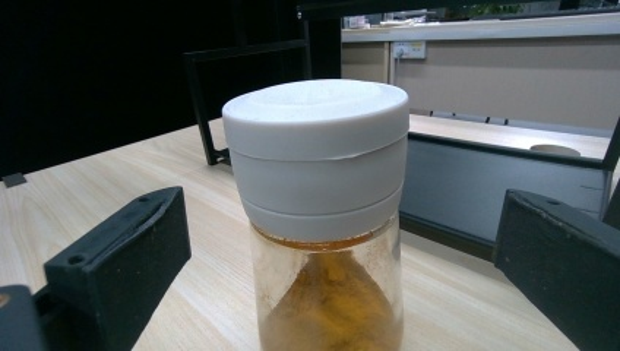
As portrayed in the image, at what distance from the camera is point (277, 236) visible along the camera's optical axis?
0.094 metres

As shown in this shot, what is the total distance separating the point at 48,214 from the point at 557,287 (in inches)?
16.37

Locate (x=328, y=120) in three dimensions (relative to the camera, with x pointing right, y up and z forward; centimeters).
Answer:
(0.4, 1.3, 7.3)

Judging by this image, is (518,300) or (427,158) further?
(427,158)

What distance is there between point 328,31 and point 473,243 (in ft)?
3.970

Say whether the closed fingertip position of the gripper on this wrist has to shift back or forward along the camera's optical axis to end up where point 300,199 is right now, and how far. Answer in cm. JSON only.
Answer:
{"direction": "back", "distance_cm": 2.9}

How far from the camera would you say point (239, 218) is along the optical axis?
0.300 metres

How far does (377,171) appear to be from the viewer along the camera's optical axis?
8.3cm

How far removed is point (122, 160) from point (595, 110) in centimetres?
166.1

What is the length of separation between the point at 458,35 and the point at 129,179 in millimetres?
1584

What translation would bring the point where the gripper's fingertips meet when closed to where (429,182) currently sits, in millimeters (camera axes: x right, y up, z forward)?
(113, 0, 211)

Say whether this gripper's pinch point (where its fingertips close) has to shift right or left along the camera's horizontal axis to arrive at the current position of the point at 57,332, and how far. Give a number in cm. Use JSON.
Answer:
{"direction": "left", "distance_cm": 5.2}

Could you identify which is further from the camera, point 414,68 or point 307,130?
point 414,68

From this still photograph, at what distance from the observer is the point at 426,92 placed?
5.682ft

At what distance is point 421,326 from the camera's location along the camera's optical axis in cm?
18.4

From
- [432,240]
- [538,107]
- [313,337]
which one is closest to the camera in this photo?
[313,337]

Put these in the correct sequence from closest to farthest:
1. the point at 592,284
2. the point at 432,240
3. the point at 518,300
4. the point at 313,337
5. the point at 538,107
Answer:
1. the point at 592,284
2. the point at 313,337
3. the point at 518,300
4. the point at 432,240
5. the point at 538,107

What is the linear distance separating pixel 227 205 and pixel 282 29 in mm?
1101

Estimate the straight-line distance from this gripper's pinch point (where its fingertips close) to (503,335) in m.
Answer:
0.144

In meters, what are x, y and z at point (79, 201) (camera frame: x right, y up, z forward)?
(-0.255, -0.028, 0.350)

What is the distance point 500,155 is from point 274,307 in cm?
35.6

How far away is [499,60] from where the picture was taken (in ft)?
4.731

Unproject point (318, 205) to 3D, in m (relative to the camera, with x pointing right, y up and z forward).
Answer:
(0.002, -0.008, 0.084)

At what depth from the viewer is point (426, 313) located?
7.55 inches

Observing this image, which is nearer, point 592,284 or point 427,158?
point 592,284

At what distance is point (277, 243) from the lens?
96 millimetres

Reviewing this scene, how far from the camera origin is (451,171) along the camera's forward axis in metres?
0.340
